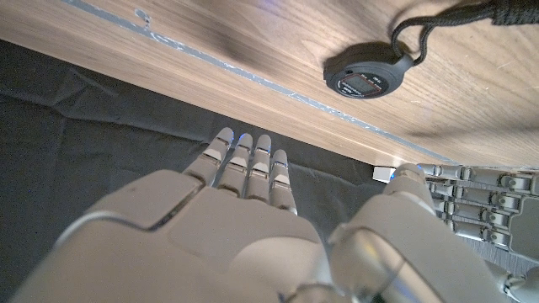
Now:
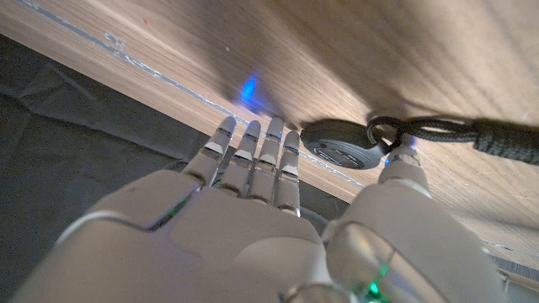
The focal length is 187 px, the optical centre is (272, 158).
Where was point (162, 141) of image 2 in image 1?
[182, 127]
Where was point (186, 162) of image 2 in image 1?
[207, 143]
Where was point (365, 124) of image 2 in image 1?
[387, 38]
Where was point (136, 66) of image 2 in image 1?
[159, 42]
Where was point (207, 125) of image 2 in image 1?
[224, 101]
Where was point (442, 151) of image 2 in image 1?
[461, 51]
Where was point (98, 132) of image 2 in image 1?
[125, 126]
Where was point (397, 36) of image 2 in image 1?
out of view
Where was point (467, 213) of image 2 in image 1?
[489, 131]
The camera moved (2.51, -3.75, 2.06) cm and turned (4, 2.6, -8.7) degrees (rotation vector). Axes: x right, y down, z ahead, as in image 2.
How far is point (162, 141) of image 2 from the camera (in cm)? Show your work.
Same point in image 1: (182, 127)
Lens distortion: small
With the camera's turn undone = (182, 127) rotated by (-4, -2.6, 8.7) degrees = (177, 126)
Disparity in x = 177 − 162 = 15 px
Pixels from centre = 177 − 272 = -95 px
Depth = (focal length × move right − pixels from centre × move ahead) ÷ disparity = (187 × 2.51 − (-95) × 2.06) ÷ 15 = (469.37 − (-195.7)) ÷ 15 = 665.07 ÷ 15 = 44.3 cm
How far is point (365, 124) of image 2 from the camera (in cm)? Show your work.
Same point in image 1: (387, 38)
Lens distortion: small, but non-square pixels can throw off triangulation
Depth by eye ≈ 12.5 cm
